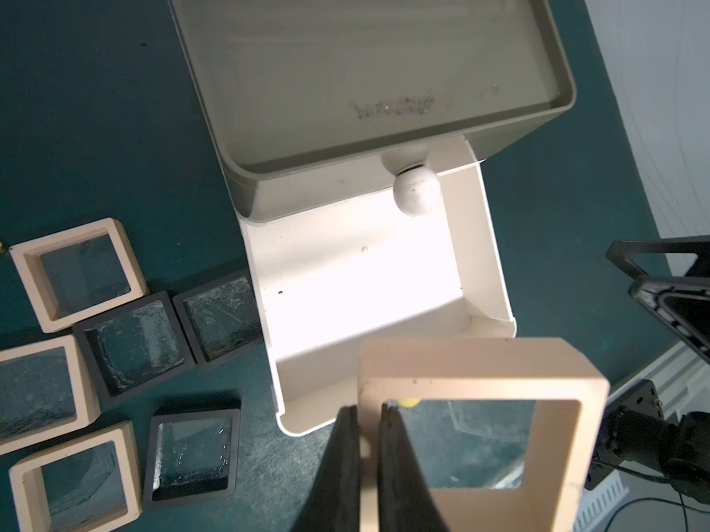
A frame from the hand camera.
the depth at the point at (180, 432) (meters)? 0.277 meters
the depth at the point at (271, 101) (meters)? 0.118 meters
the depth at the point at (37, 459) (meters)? 0.238 meters
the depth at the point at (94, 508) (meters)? 0.259 meters
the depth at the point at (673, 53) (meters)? 0.464 meters
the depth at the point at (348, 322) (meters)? 0.260 meters
